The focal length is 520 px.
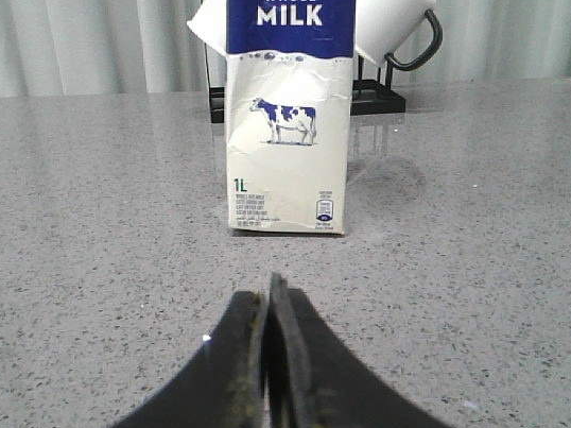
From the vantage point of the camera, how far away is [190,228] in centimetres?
34.5

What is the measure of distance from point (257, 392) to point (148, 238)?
0.276 m

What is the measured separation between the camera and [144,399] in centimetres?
20.9

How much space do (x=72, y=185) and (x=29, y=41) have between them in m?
0.390

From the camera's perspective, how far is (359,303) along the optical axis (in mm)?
267

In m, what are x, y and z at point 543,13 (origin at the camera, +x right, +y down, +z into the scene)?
(0.359, -0.279, 0.746)

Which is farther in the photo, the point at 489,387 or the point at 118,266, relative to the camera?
the point at 118,266

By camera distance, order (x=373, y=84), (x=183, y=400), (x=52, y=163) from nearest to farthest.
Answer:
(x=183, y=400)
(x=52, y=163)
(x=373, y=84)

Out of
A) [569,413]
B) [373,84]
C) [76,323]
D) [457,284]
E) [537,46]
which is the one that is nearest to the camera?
[569,413]

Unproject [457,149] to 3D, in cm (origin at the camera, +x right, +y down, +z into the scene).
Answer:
(15.8, -6.0, 49.0)

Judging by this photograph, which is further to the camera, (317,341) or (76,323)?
(76,323)

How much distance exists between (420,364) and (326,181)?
0.409ft

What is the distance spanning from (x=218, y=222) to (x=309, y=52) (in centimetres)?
13.1

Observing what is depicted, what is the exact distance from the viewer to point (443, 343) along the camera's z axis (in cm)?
23.9

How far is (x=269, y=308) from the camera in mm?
103

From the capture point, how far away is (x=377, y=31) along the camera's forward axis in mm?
542

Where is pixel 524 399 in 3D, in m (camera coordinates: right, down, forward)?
(0.092, 0.072, 0.210)

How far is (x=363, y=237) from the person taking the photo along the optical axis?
33.1 cm

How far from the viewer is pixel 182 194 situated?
15.70 inches

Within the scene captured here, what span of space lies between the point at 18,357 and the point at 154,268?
87mm

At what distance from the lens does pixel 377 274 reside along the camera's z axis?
292mm

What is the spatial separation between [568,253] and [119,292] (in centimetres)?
25.6

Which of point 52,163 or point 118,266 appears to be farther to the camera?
point 52,163
